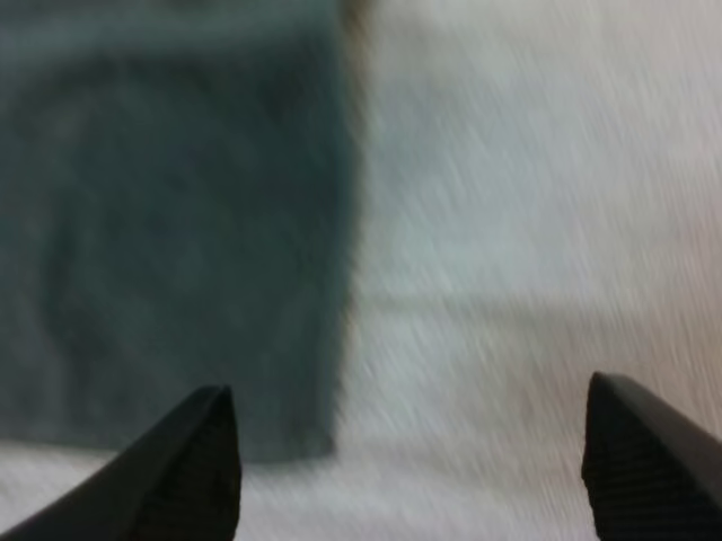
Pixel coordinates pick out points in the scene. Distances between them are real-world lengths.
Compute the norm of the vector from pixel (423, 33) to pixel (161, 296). 7.3 inches
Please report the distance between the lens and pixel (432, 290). 12.4 inches
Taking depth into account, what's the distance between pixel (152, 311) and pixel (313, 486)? 4.5 inches
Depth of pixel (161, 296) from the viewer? 13.3 inches
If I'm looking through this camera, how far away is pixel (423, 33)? 13.6 inches
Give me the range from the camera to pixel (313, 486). 12.2 inches
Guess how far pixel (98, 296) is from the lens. 13.7 inches
